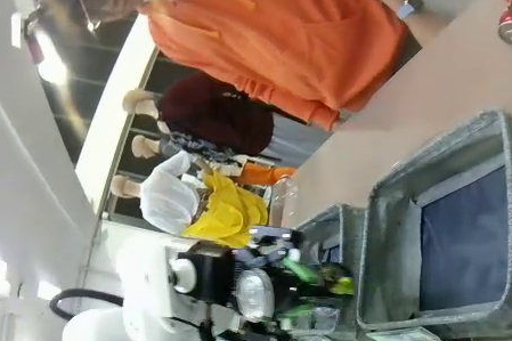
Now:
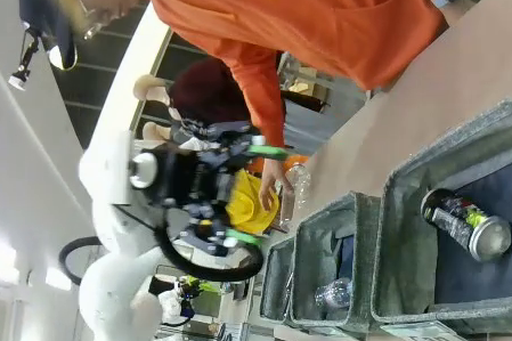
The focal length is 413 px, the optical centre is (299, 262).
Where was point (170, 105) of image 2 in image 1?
[159, 118]
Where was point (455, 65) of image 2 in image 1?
[437, 77]
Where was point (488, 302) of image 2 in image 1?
[470, 308]
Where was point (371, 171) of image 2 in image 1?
[355, 184]
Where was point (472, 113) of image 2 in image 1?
[454, 124]
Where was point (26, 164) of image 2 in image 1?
[17, 177]
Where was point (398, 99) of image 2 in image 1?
[383, 111]
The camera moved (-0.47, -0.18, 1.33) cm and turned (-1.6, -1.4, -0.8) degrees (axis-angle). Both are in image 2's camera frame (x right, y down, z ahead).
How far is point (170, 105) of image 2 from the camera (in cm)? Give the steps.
Match in image 1: (159, 118)
Lens distortion: too large to triangulate
Estimated depth: about 205.0 cm
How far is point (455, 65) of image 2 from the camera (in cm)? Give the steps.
Match in image 1: (437, 77)
Lens distortion: too large to triangulate
Estimated depth: about 60.0 cm
